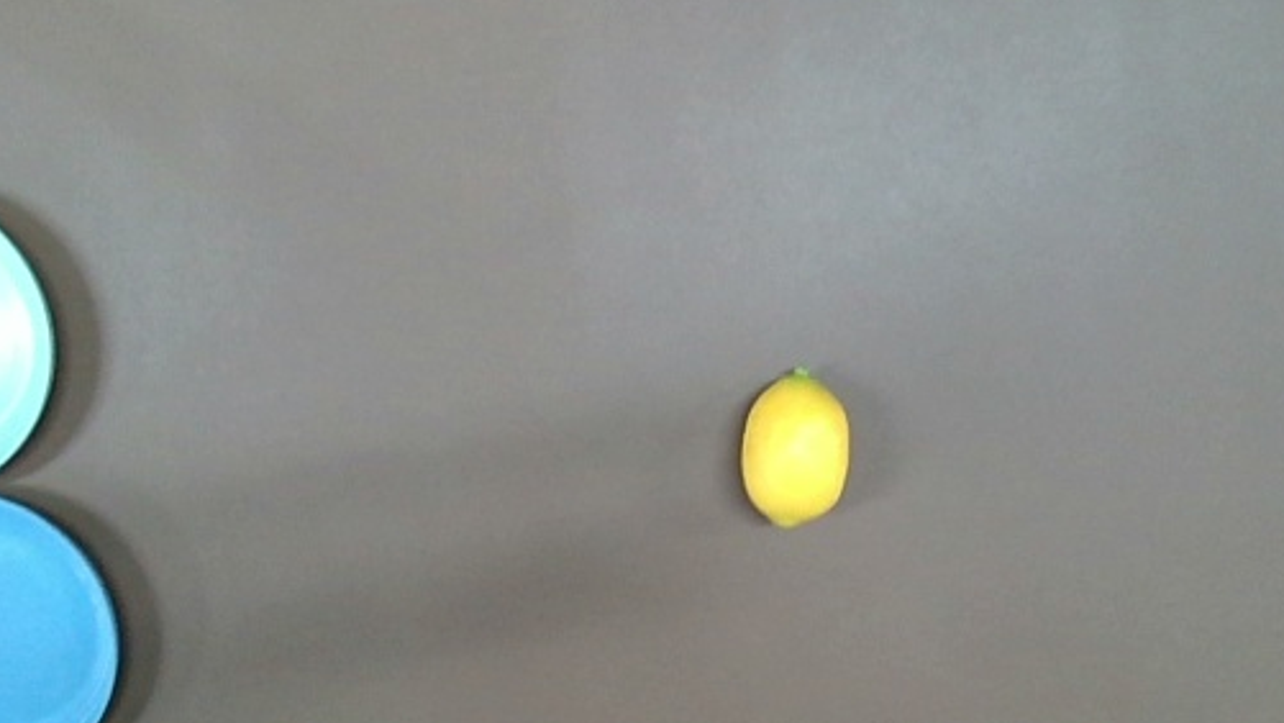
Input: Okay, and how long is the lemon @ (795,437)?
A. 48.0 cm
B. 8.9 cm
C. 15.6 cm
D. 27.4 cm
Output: B
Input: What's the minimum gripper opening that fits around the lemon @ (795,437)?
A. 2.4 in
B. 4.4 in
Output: A
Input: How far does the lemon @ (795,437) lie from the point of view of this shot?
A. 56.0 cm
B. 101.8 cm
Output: A
